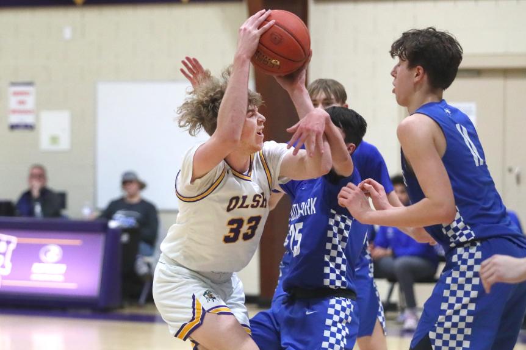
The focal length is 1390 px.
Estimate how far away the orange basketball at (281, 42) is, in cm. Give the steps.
Endpoints: (281, 9), (281, 76)
True size ≈ 27.5 cm
Size in pixels = 76 - 9 = 67 px
Depth = focal length * true size / size in pixels = 1390 * 27.5 / 67 = 570.5 cm
